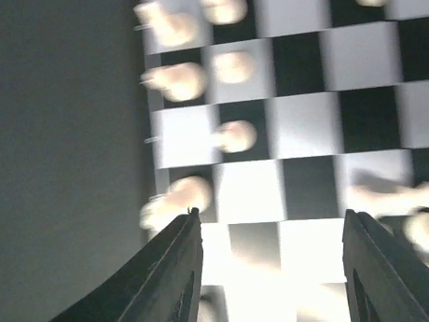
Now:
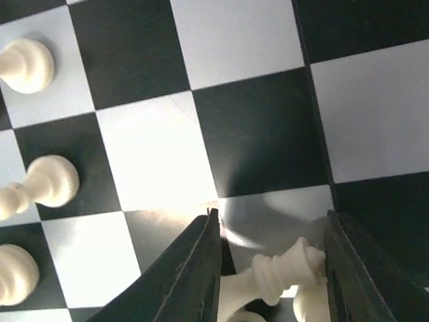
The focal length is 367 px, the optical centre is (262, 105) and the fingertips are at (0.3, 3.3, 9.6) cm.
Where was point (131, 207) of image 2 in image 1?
[286, 157]
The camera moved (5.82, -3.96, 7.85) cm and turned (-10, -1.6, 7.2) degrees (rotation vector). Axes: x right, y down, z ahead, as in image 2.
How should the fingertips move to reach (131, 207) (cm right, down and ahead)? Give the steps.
Match in image 1: (286, 157)
Lens distortion: small
With the camera's turn undone = (286, 157) rotated by (10, 1.6, -7.2) degrees = (298, 89)
Disparity in x = 298 - 131 = 167 px
Pixels from centre = 298 - 262 = 36 px
Depth = (focal length * move right - pixels from centre * move ahead) / disparity = (367 * 5.82 - 36 * 7.85) / 167 = (2135.94 - 282.6) / 167 = 1853.34 / 167 = 11.1 cm
Right of the camera = (x - centre x) * depth / focal length = (131 - 262) * 11.1 / 367 = -4.0 cm
Down from the camera = (y - centre y) * depth / focal length = (207 - 105) * 11.1 / 367 = 3.1 cm
From the fingertips = (right, down, depth) - fingertips = (-4.0, 3.1, 11.1) - (0.3, 3.3, 9.6) = (-4.3, -0.2, 1.5) cm
Is that point where the fingertips would close? maybe
